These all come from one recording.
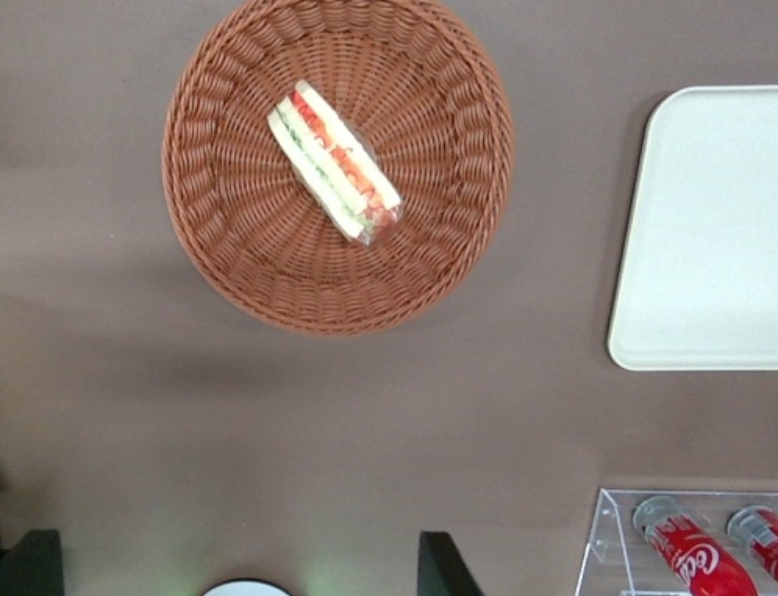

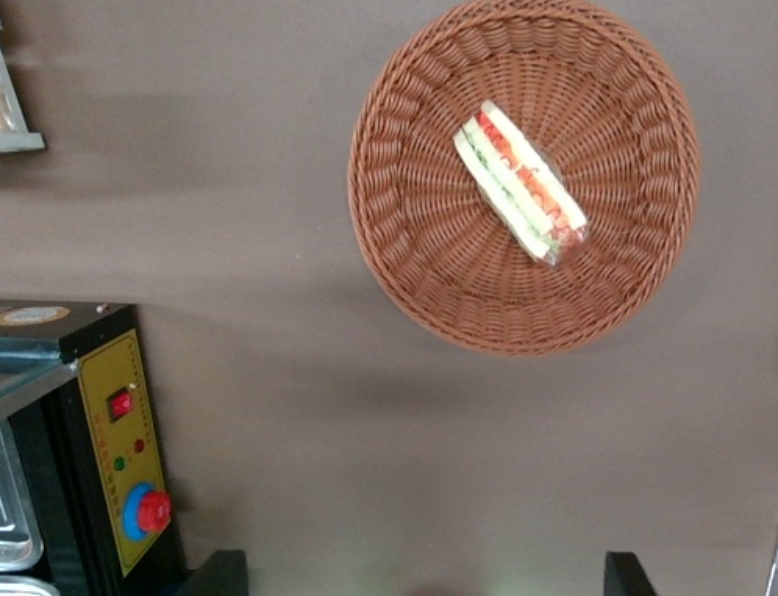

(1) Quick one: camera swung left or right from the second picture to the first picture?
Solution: right
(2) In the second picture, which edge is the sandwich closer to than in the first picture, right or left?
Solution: right
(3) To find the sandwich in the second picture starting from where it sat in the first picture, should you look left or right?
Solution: right
